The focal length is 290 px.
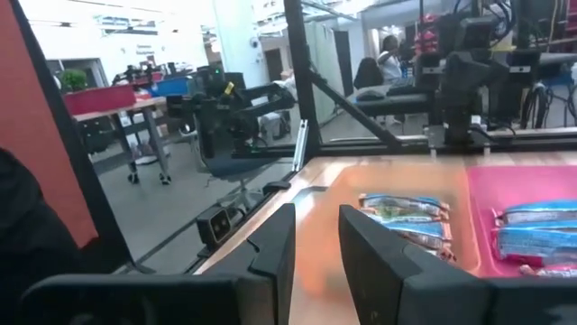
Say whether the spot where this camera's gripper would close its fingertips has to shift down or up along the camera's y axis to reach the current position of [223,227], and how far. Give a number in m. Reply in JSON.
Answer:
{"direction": "down", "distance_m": 0.080}

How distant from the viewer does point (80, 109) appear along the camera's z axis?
8.521ft

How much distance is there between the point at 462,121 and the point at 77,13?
5.369 metres

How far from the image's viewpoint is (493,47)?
1.634 feet

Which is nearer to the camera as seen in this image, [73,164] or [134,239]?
[73,164]

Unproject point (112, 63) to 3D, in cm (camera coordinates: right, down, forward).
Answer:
(-272.8, -154.8, 447.3)

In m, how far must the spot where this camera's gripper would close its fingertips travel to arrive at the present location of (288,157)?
0.750

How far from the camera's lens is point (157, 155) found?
3.437 meters

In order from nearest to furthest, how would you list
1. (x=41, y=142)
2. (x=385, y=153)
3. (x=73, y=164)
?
(x=385, y=153) → (x=41, y=142) → (x=73, y=164)

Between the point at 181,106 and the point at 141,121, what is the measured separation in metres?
3.198

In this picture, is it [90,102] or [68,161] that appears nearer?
[68,161]

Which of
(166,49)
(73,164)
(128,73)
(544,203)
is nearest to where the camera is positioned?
(544,203)

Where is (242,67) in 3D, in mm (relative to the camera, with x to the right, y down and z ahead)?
(-669, -1373, 4145)

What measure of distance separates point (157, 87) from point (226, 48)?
1.052 metres

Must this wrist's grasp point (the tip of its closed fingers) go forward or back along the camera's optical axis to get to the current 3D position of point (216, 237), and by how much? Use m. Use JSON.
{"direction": "forward", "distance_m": 0.339}

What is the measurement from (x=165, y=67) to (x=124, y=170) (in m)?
1.884

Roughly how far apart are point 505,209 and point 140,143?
3.963m

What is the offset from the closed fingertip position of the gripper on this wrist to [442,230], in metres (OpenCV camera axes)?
(0.184, 0.066, 0.261)

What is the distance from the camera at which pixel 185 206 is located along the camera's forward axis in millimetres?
2623

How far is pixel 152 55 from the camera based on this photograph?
15.450ft

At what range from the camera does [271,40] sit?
4.639 metres

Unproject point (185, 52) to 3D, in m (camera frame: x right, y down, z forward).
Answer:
(-1.748, -1.870, 4.898)

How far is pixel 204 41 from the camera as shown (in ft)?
16.227

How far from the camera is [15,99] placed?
1376mm

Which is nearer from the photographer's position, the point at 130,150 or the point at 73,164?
the point at 73,164

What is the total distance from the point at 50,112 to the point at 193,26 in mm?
3848

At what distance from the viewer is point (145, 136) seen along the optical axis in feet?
12.166
